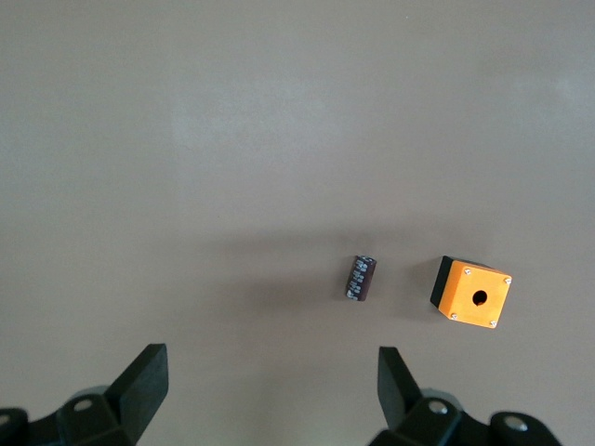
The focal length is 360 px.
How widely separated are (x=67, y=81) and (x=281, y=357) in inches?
19.53

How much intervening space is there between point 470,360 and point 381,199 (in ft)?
1.00

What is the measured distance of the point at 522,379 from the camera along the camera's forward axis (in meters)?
0.59

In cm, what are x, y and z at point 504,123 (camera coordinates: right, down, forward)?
(29.8, -14.8, 52.0)

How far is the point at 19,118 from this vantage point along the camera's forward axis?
18.96 inches

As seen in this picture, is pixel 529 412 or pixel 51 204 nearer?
pixel 51 204

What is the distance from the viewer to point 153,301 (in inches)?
20.99

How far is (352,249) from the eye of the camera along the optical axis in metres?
0.54

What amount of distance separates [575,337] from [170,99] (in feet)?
2.39

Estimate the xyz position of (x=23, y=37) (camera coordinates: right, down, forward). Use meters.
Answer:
(-0.361, -0.244, 0.467)

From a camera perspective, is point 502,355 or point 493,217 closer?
point 493,217

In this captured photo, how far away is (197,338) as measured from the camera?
547mm

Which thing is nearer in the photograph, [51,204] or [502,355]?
[51,204]

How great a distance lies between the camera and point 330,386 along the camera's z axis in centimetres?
57.3

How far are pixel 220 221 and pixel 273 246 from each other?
85 millimetres

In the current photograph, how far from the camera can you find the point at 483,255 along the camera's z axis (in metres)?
0.55

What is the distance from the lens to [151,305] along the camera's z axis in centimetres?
53.4

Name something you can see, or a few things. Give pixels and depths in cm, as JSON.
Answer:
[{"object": "orange box", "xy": [471, 294], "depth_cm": 49.3}]
